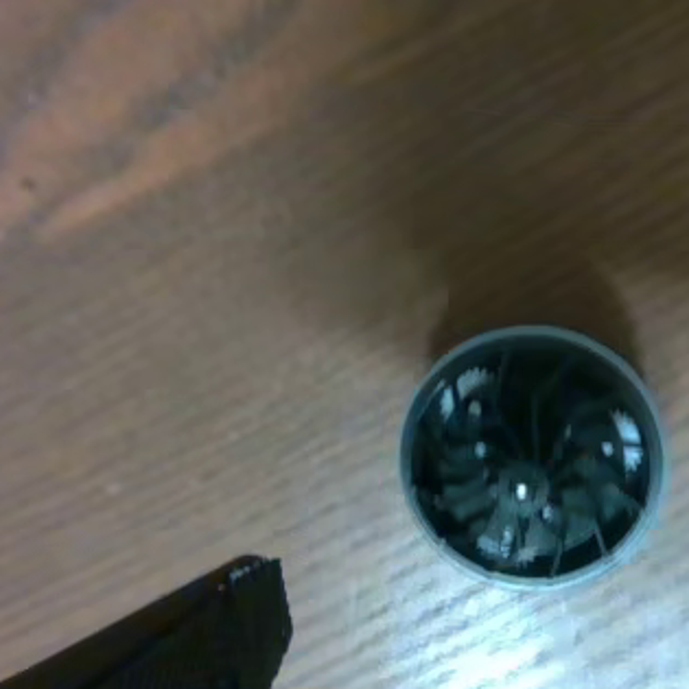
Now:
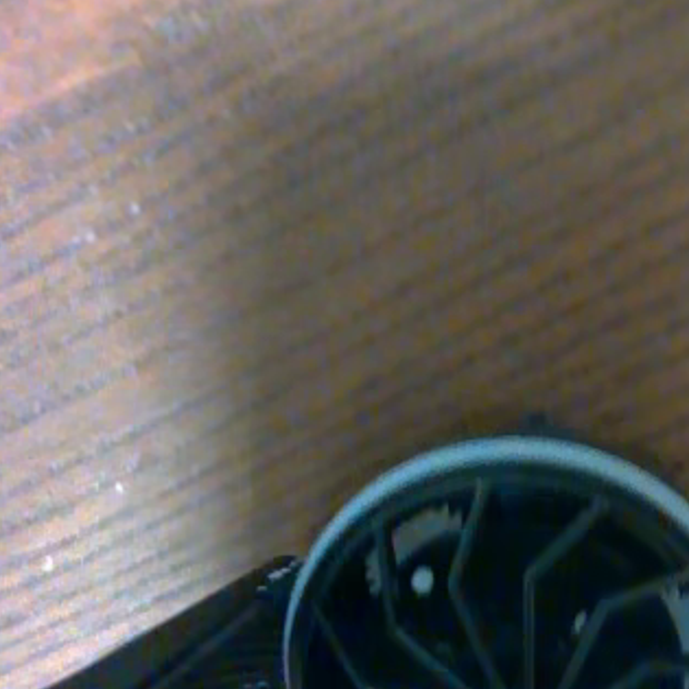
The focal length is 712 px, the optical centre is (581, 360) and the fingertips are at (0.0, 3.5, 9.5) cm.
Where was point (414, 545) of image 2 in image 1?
[467, 389]
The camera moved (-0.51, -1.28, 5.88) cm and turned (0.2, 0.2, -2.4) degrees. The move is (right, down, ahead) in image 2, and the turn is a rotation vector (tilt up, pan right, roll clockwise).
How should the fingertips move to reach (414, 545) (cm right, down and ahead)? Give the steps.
Same point in image 1: (467, 389)
Lens distortion: small
With the camera's turn undone = (467, 389) rotated by (-0.2, -0.2, 2.4) degrees = (463, 387)
Disparity in y = 387 - 545 = -158 px
Pixels from centre = 387 - 360 = 27 px
Depth = (focal length · move down - pixels from centre · move ahead) / disparity = (712 · (-1.28) - 27 · 5.88) / (-158) = (-911.36 - 158.76) / (-158) = -1070.12 / (-158) = 6.8 cm
Right of the camera = (x - centre x) · depth / focal length = (414 - 581) · 6.8 / 712 = -1.6 cm
Down from the camera = (y - centre y) · depth / focal length = (545 - 360) · 6.8 / 712 = 1.8 cm
Offset = (right, down, depth) - fingertips = (-1.6, 1.8, 6.8) - (0.0, 3.5, 9.5) = (-1.6, -1.7, -2.7) cm
If I closed now, would that point be between the fingertips? no
